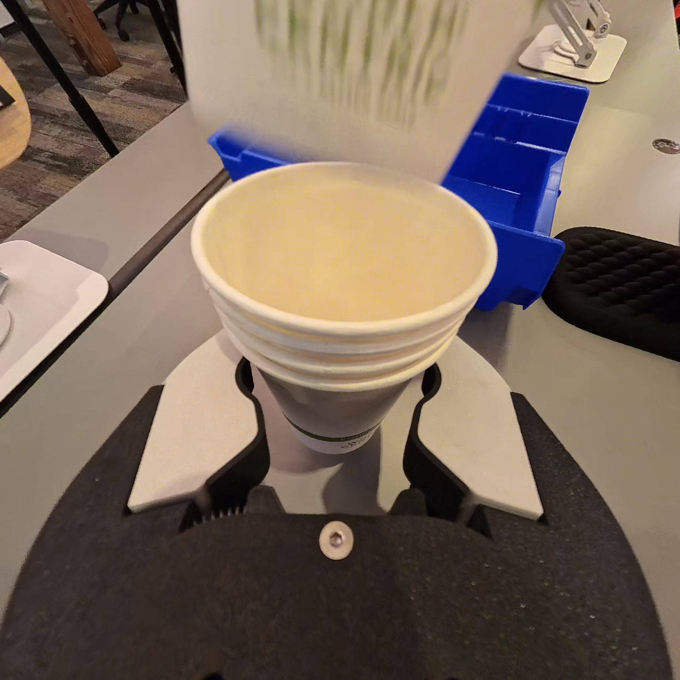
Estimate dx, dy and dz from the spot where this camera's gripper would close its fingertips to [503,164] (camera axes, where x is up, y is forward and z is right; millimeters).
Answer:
(198, 190, 192)

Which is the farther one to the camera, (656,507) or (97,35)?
(97,35)

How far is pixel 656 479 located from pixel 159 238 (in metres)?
0.506

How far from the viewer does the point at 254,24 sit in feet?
0.263

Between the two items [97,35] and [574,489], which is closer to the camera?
[574,489]

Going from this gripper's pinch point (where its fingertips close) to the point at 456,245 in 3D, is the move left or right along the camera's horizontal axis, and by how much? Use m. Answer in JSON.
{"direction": "right", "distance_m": 0.041}

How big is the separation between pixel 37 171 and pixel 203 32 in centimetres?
235.2

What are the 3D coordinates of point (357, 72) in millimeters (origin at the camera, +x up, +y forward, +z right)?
(80, 85, 5)

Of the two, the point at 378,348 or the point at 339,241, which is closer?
the point at 378,348

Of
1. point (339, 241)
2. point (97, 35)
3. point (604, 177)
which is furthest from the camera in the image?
point (97, 35)

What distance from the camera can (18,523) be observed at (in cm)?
20.3

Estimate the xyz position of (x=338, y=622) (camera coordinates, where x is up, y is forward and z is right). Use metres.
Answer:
(-0.040, 0.041, 0.000)

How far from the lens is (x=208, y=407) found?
80 millimetres

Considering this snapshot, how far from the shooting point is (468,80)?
0.076m

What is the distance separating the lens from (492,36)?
6.8cm

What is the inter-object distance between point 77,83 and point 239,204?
3.173 m

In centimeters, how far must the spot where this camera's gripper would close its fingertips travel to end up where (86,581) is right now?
11.6

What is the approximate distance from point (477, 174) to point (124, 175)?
459 millimetres

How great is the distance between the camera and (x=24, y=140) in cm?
20.1

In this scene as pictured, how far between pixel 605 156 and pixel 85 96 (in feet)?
9.667

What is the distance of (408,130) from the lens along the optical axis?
0.318 ft

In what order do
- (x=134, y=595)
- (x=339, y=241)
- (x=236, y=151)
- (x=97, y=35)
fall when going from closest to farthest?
(x=134, y=595), (x=339, y=241), (x=236, y=151), (x=97, y=35)

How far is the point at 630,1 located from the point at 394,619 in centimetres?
121.6

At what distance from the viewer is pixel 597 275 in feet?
0.894

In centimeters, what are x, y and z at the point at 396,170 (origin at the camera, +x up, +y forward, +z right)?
(6.7, 11.2, 2.2)

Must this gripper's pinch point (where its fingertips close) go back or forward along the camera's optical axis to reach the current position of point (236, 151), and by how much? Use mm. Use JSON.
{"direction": "forward", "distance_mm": 114}

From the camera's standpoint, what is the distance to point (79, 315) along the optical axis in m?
0.277
